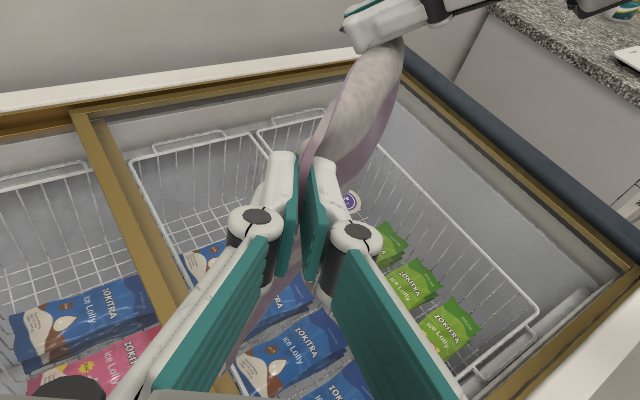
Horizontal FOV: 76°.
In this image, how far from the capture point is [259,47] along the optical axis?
795 mm

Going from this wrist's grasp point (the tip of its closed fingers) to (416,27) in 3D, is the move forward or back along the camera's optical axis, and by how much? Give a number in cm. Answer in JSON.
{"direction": "forward", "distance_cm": 10.5}

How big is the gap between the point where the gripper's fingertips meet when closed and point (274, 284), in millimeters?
213

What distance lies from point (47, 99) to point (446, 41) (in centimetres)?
97.2

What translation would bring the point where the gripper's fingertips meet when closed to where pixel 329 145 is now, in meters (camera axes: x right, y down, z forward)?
(0.014, -0.025, 0.034)

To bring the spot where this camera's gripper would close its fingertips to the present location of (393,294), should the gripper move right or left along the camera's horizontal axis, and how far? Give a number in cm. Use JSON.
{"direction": "right", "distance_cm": 2.8}

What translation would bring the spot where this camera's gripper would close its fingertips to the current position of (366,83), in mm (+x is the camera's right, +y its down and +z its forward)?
(37, -67, 70)

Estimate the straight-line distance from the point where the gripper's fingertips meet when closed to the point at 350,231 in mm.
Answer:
51

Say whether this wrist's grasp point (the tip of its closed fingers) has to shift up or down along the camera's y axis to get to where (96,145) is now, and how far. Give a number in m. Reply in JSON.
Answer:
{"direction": "up", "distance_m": 0.068}

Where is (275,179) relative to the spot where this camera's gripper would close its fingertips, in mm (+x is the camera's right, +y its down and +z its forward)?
(-8, -5, -20)

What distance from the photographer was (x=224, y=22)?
71.6 cm

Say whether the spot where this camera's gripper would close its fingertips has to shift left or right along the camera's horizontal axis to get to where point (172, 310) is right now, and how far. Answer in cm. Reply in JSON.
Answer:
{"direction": "left", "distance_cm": 13.8}

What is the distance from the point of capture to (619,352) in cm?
47.7

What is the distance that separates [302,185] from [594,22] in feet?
4.51

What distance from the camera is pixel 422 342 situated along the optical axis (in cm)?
9.2

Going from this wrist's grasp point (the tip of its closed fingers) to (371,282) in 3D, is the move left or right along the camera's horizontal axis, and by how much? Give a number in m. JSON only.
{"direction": "right", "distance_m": 0.023}

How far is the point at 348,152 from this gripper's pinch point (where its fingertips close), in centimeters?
7.0

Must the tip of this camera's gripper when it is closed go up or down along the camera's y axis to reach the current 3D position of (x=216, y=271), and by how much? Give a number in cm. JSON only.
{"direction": "down", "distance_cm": 2.1}

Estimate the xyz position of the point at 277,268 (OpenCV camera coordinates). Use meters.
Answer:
(-0.014, 0.023, 0.138)

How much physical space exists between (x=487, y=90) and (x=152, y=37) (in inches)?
37.07
